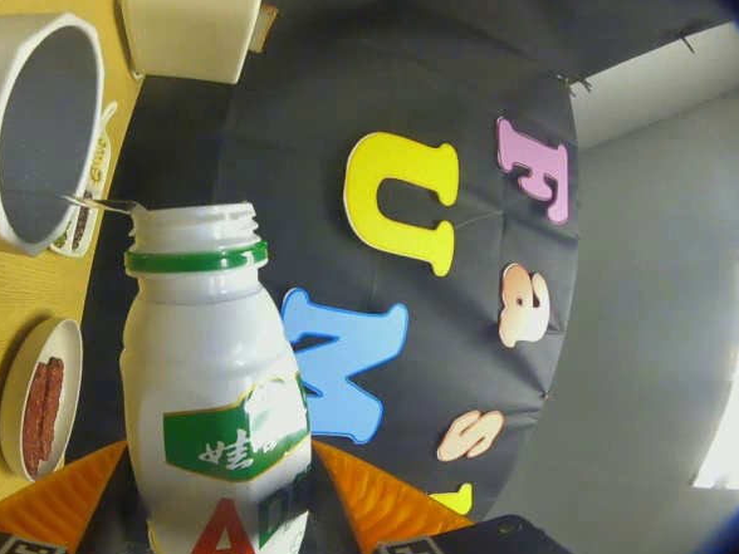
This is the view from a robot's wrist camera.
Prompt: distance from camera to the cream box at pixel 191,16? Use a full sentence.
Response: The cream box at pixel 191,16 sits 328 millimeters from the camera.

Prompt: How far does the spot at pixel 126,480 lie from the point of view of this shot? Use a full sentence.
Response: In camera coordinates, the spot at pixel 126,480 has a depth of 96 millimeters.

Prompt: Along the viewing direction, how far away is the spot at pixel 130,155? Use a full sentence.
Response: Seen from the camera, the spot at pixel 130,155 lies at a depth of 578 millimeters.

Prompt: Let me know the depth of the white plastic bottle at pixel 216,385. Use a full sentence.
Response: The depth of the white plastic bottle at pixel 216,385 is 91 millimeters.

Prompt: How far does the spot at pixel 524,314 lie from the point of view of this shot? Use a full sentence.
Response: The image puts the spot at pixel 524,314 at a depth of 957 millimeters.

